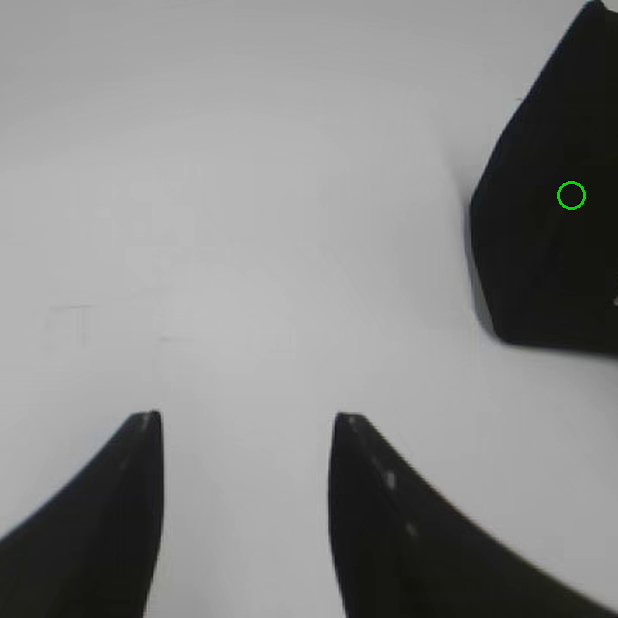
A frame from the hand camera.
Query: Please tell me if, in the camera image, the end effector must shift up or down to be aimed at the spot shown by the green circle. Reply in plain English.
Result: In the gripper's camera frame, the direction toward the spot shown by the green circle is up.
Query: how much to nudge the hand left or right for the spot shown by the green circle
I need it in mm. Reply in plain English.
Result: The horizontal offset in the image from the tool tip to the spot shown by the green circle is 149 millimeters right.
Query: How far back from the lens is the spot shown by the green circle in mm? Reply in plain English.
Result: The depth of the spot shown by the green circle is 291 millimeters.
